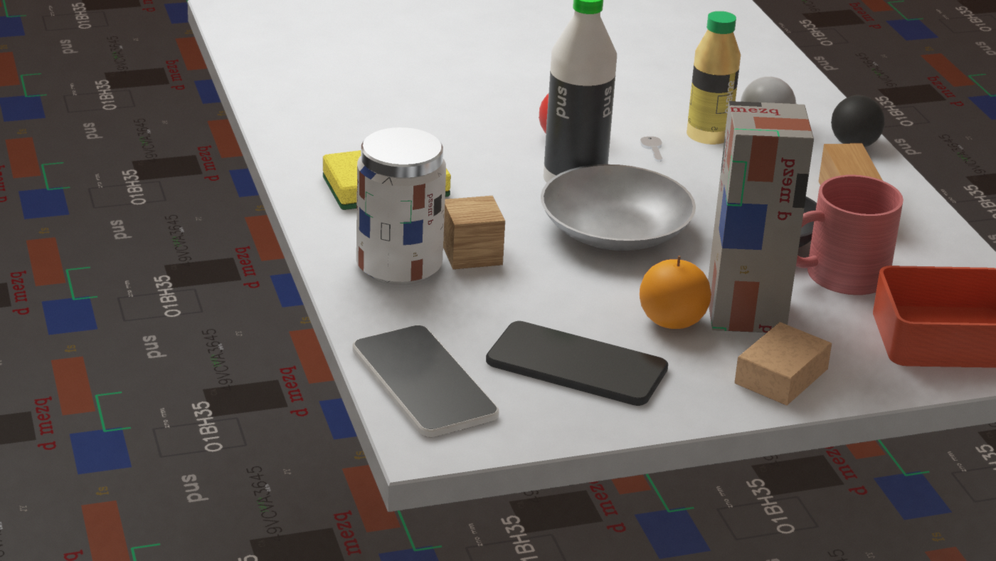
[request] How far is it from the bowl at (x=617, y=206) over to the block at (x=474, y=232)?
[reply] 0.19 m
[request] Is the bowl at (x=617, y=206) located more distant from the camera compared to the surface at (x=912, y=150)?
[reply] no
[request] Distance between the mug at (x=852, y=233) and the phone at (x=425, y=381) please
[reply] 0.44 m
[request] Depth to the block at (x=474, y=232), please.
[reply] 1.94 m
